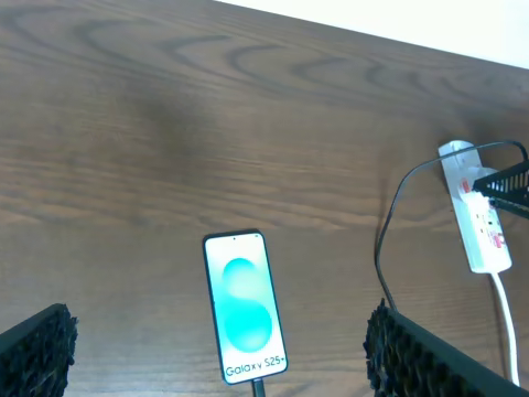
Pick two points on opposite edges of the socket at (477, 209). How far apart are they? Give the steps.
Real size: about 18.2 cm
Opposite edges: (465, 153), (492, 271)
Size in pixels = sqrt((492 - 465)^2 + (271 - 153)^2) = 121 px
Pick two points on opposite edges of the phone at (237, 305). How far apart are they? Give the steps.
Real size: about 7.6 cm
Opposite edges: (211, 310), (275, 300)
Size in pixels = sqrt((275 - 211)^2 + (310 - 300)^2) = 65 px
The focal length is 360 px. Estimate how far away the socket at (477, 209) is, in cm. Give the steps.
Depth = focal length * real size / size in pixels = 360 * 18.2 / 121 = 54.1 cm
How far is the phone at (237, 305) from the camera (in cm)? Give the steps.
Depth = focal length * real size / size in pixels = 360 * 7.6 / 65 = 42.1 cm
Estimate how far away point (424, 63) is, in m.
0.65
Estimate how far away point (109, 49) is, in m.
0.46
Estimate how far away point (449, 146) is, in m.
0.56
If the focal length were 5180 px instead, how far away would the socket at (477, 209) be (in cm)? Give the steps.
Depth = focal length * real size / size in pixels = 5180 * 18.2 / 121 = 779.1 cm
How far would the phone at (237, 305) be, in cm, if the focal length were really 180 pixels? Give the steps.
Depth = focal length * real size / size in pixels = 180 * 7.6 / 65 = 21.0 cm
